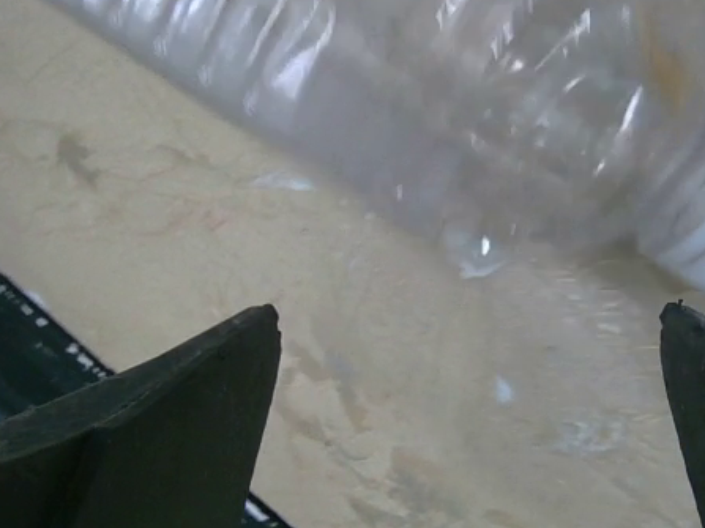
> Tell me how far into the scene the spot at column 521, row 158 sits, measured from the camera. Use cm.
About 19.8 cm.
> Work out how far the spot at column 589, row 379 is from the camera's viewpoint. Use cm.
About 20.6 cm.
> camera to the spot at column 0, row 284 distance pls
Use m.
About 0.318 m.
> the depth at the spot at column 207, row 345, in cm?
About 11.9 cm.
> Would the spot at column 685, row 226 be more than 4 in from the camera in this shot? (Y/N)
Y.
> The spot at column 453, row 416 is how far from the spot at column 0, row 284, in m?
About 0.205 m.
